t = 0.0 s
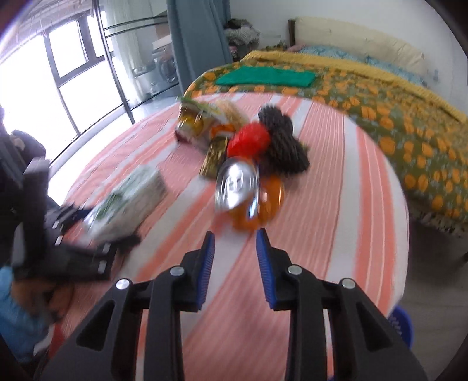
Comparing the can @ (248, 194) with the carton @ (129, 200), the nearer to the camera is the can.
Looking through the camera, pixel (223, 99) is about twenty-nine centimetres away.
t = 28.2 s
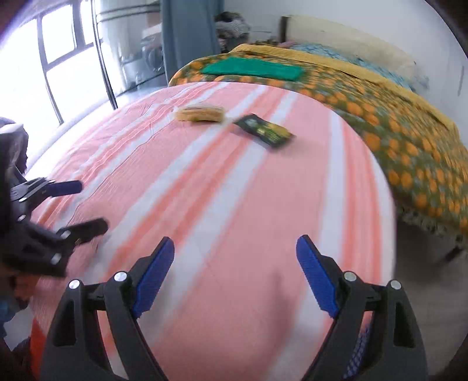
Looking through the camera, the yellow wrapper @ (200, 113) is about twenty-eight centimetres away.
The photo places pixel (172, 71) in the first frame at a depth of one hundred ninety-five centimetres.
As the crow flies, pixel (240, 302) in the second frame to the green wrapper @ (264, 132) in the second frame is twenty-one centimetres.
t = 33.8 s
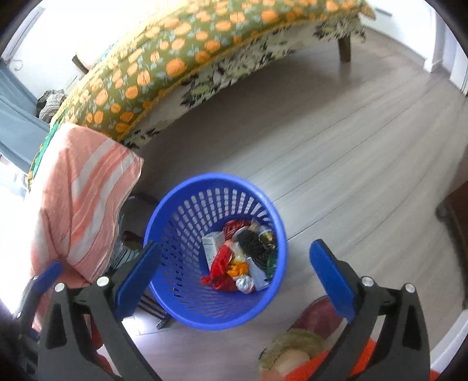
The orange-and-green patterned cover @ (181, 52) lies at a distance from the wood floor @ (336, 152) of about fifty-four centimetres.
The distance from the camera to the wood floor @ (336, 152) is fifty centimetres.
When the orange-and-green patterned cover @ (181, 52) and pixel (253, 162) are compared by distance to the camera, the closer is the orange-and-green patterned cover @ (181, 52).
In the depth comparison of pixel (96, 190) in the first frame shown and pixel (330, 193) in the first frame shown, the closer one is pixel (330, 193) in the first frame shown.
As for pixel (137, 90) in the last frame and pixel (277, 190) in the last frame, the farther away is pixel (277, 190) in the last frame.
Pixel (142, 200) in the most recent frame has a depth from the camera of seventy-one centimetres.
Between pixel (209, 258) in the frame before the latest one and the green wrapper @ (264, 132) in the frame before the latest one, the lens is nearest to pixel (209, 258) in the frame before the latest one.
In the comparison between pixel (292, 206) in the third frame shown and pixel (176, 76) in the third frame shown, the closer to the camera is pixel (176, 76) in the third frame shown.
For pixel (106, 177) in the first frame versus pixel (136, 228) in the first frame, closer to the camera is pixel (136, 228) in the first frame.
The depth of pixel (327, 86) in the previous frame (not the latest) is forty-three centimetres.
